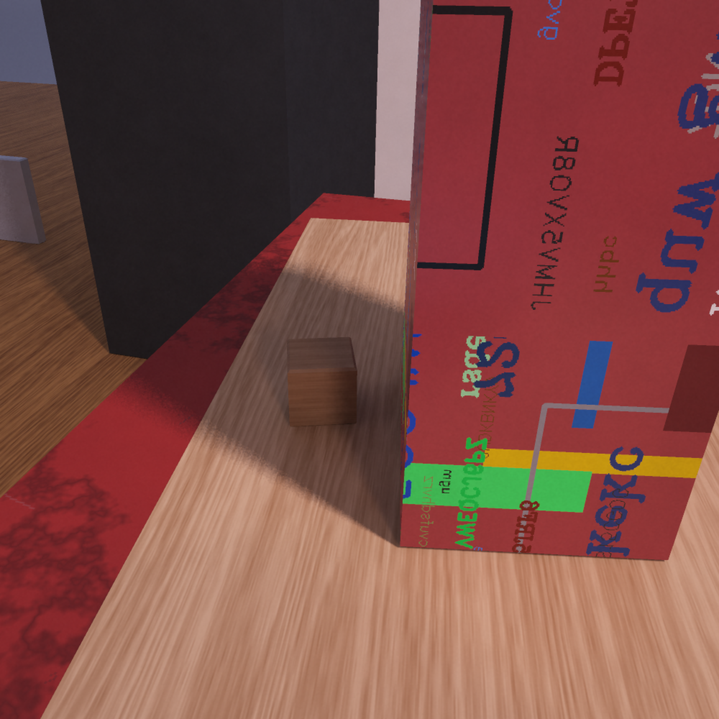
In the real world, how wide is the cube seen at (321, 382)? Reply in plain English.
That'd be about 2.1cm.
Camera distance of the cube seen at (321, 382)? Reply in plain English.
It's 20.8cm away.
